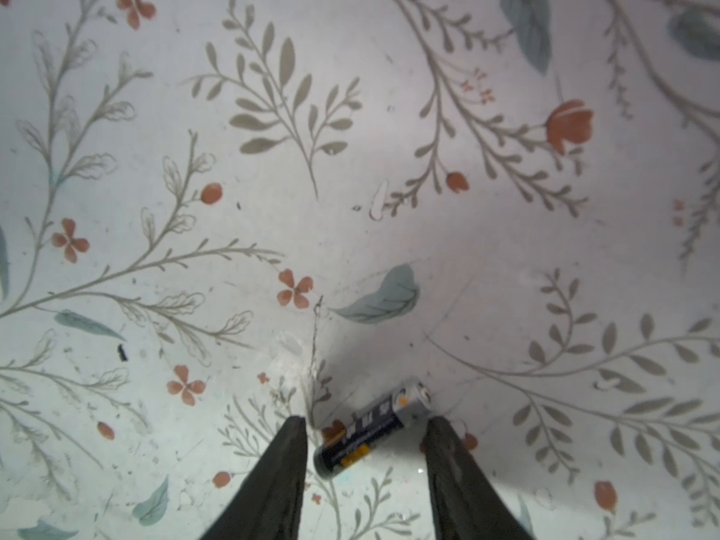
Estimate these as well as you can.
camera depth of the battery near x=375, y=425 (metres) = 0.097
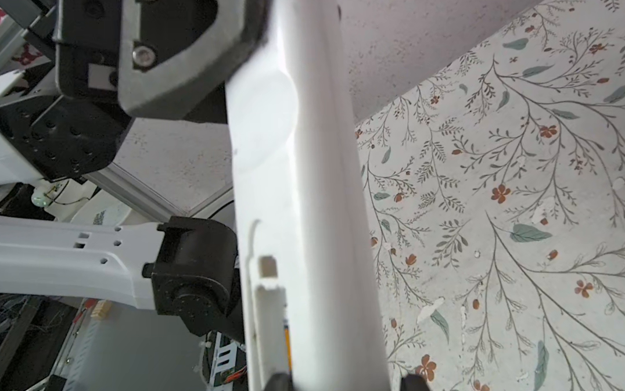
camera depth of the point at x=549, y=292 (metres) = 0.284
